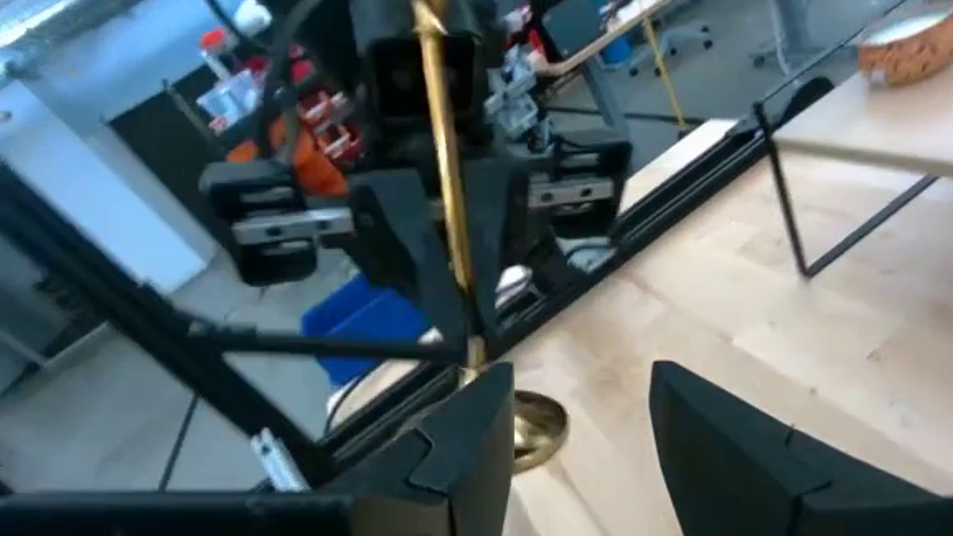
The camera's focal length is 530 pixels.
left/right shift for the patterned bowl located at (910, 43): 25.3 cm right
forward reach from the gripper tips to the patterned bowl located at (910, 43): 30.7 cm
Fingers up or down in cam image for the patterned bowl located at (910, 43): Up
